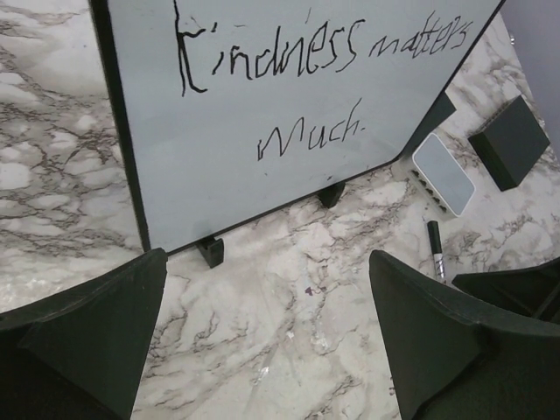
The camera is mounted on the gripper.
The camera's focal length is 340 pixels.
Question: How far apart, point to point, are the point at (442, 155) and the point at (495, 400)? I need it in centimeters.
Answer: roughly 43.4 cm

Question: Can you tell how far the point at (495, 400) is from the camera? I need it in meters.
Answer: Looks like 0.065 m.

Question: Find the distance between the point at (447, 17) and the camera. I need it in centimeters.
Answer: Maybe 24.0 cm.

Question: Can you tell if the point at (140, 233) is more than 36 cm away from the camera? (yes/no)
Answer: No.

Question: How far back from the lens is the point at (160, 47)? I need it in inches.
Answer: Estimated at 5.6 in.

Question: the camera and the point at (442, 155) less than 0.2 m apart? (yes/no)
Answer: No.

